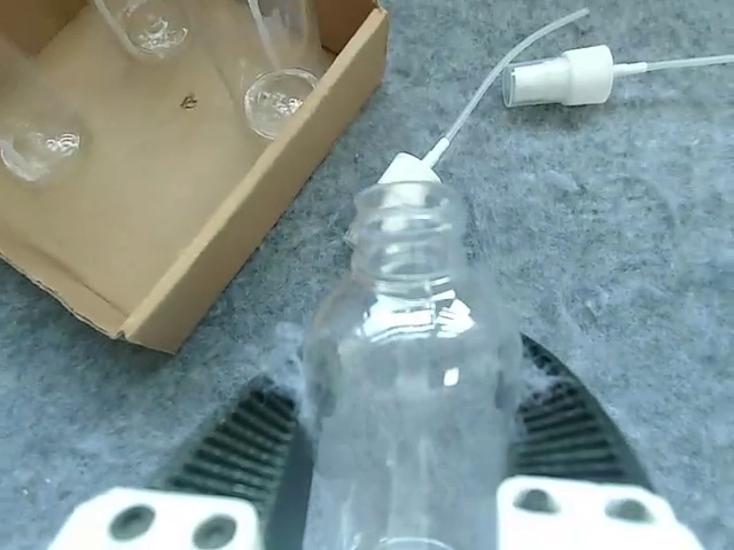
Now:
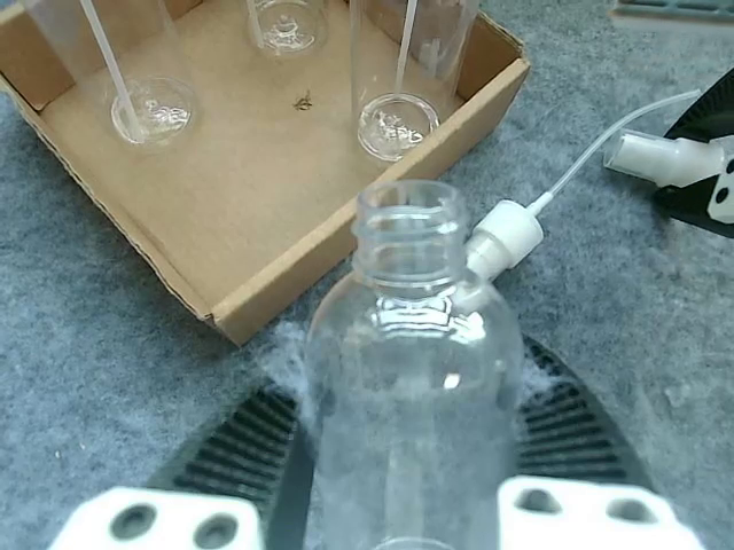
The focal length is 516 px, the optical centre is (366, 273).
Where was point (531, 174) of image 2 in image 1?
[425, 120]
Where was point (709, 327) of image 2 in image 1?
[621, 232]
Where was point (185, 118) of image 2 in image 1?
[76, 142]
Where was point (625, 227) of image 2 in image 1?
[525, 153]
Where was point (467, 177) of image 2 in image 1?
[363, 136]
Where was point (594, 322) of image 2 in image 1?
[510, 252]
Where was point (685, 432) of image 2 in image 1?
[612, 337]
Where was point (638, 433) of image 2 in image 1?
[566, 349]
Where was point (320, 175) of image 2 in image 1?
[220, 169]
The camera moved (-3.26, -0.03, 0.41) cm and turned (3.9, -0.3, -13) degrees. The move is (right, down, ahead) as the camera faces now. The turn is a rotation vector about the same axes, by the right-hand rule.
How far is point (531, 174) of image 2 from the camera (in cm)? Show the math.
Match in image 1: (425, 120)
Lens distortion: small
Corrected for the turn = (425, 120) rotated by (-3.9, 0.3, 13) degrees = (455, 174)
Shift in x = 455 - 531 = -76 px
Pixels from centre = 455 - 366 = 89 px
Depth = (focal length * move right - pixels from centre * move ahead) / shift = (516 * (-3.26) - 89 * 0.41) / (-76) = (-1682.16 - 36.49) / (-76) = -1718.65 / (-76) = 22.6 cm
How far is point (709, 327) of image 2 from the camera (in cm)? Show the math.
Match in image 1: (621, 232)
Lens distortion: small
Corrected for the turn = (621, 232) rotated by (-3.9, 0.3, 13) degrees = (623, 326)
Shift in x = 623 - 709 = -86 px
Pixels from centre = 623 - 366 = 257 px
Depth = (focal length * move right - pixels from centre * move ahead) / shift = (516 * (-3.26) - 257 * 0.41) / (-86) = (-1682.16 - 105.37) / (-86) = -1787.53 / (-86) = 20.8 cm
